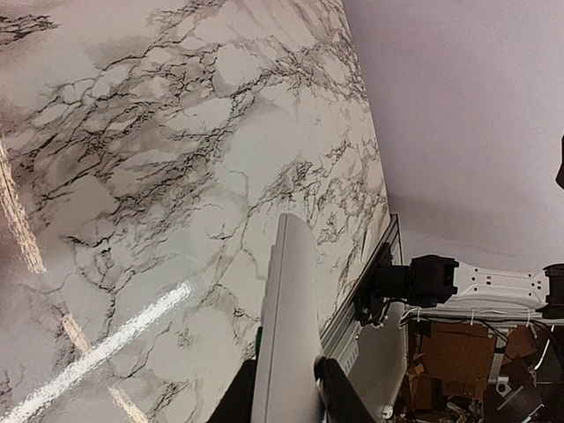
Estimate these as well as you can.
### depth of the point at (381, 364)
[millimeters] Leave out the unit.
601

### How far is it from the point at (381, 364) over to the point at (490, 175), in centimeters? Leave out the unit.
48.9

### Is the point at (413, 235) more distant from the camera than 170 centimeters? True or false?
false

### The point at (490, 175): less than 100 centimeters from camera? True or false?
true

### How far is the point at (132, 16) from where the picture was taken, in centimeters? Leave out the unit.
16.4

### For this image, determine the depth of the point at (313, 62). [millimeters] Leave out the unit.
383

